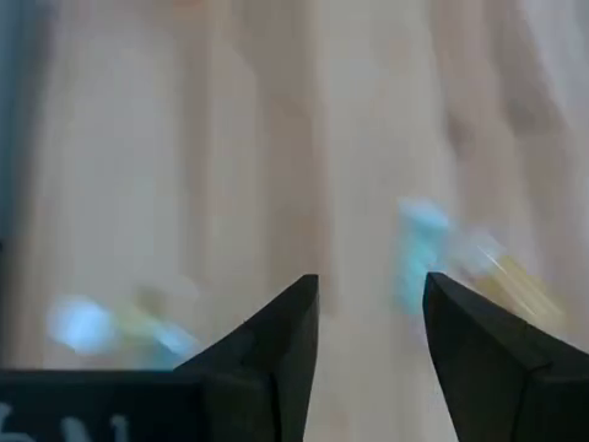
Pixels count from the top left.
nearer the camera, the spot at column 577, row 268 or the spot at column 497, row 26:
the spot at column 577, row 268
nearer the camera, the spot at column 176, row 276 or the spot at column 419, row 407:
the spot at column 419, row 407
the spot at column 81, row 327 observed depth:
28.6 centimeters
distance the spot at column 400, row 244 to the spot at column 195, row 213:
14.5 centimeters
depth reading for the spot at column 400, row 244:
25.9 centimeters
